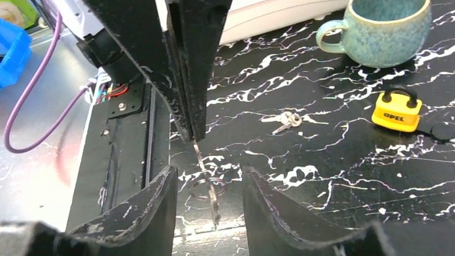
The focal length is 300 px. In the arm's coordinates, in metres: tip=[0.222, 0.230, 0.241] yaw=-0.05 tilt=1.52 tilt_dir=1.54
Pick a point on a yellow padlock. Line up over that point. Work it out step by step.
Yellow padlock: pixel (398, 105)
Spot straight below the gripper: (210, 168)
Offset right in the image: about 0.173 m
Offset up in the image: about 0.155 m
Image right, in the arm's axes = (cos(yaw), sin(yaw)) = (cos(-0.05), sin(-0.05)) = (0.999, -0.050)
Image up, in the arm's axes = (-sin(yaw), cos(yaw)) = (0.050, 0.999)
Move = offset right * image right + offset up * image up = 0.173 * (0.999, -0.050) + 0.155 * (0.050, 0.999) = (0.181, 0.146) m
Target = tip + move = (0.222, 0.230) + (0.181, 0.146) = (0.403, 0.376) m
Distance to move = sqrt(0.181^2 + 0.146^2) = 0.233 m
Lined up to begin with (within 0.02 m)? 0.233 >= 0.02, so no
